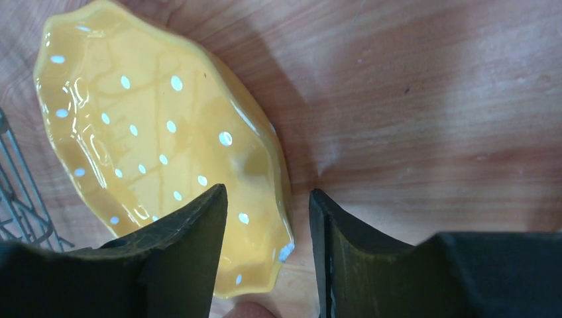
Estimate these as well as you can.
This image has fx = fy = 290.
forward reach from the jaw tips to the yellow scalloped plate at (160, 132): 38 mm
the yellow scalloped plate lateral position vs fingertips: left: 64 mm
